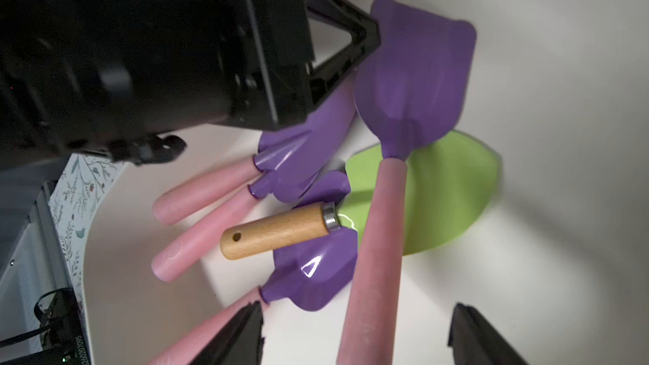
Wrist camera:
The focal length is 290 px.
In pixel coordinates with the origin at the top-left and y increasing downward, which has the smaller y value: the green trowel at (446, 190) or the purple shovel at (377, 252)? Answer in JSON. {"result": "the green trowel"}
If the robot must leave behind whichever item appears nearer the bottom of the photo, which of the green trowel at (446, 190) or the purple shovel at (377, 252) does it take? Answer in JSON. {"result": "the green trowel"}
